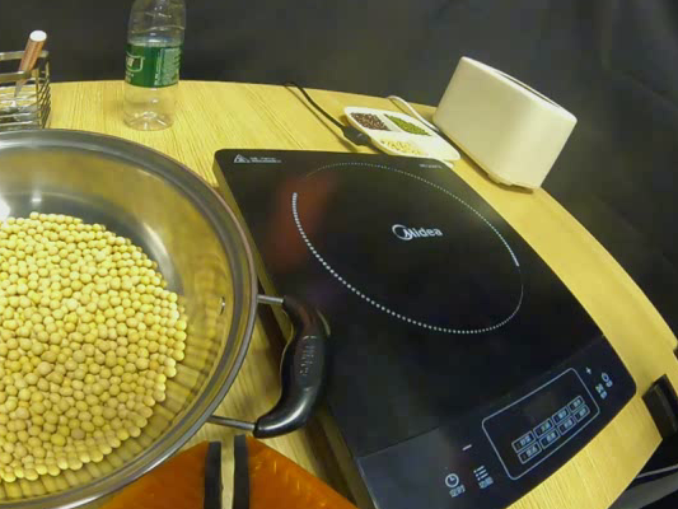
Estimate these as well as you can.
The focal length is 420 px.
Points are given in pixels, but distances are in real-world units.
Distance, pixel (463, 260) to pixel (478, 10)? No need to be exact. Spell it out. -> eighty-five centimetres
Estimate the distance from the camera to pixel (478, 10). No need to be exact. Spell it out. -> seventy-eight centimetres
Determine whether pixel (543, 113) or pixel (354, 1) is closer to the camera. -> pixel (543, 113)
Pixel (47, 233) is how far from the camera? No need to be exact. Spell it out. -> twenty-two centimetres
Between pixel (543, 113) and pixel (162, 363), what's the distance? No need to be exact. Spell it out. -> fifty-eight centimetres
How far back from the lens is pixel (9, 5)? No need to be exact. Spell it out. -> thirty-seven centimetres
